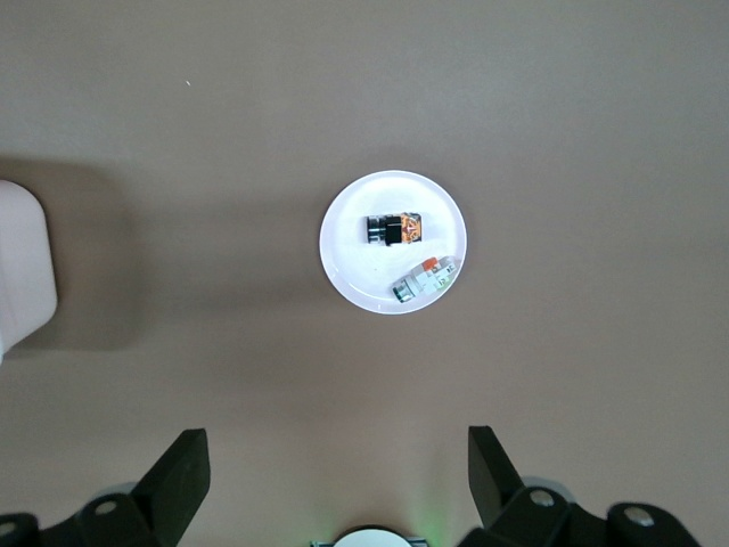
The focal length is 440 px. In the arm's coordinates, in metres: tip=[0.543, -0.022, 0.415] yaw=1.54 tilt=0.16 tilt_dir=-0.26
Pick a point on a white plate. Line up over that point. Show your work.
White plate: at (362, 270)
Going straight down, the gripper lands at: (366, 237)
Error right in the image ~ -0.007 m
Error up in the image ~ -0.048 m
Image right, in the arm's axes = (cos(yaw), sin(yaw)) = (cos(1.54), sin(1.54)) = (0.031, 1.000)
Image up, in the arm's axes = (-sin(yaw), cos(yaw)) = (-1.000, 0.031)
Move = error right * image right + error up * image up = -0.007 * (0.031, 1.000) + (-0.048) * (-1.000, 0.031) = (0.048, -0.008) m
Goal = tip + move = (0.543, -0.022) + (0.048, -0.008) = (0.591, -0.030) m
Length of the move = sqrt(0.048**2 + (-0.008)**2) = 0.049 m
Lined up before the move (within 0.02 m)? 0.049 >= 0.02, so no
